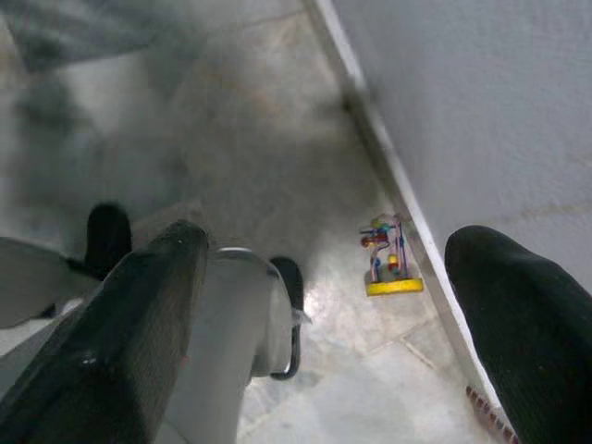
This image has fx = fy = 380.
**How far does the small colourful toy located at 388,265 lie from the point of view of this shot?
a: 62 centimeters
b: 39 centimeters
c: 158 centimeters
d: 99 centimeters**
a

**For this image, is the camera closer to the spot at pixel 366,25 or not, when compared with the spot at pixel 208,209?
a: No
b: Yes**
b

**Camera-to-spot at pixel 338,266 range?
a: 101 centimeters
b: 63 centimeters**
b

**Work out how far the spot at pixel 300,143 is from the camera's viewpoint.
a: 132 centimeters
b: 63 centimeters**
b

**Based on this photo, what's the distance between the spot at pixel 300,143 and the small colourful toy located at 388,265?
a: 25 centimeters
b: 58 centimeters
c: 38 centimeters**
a

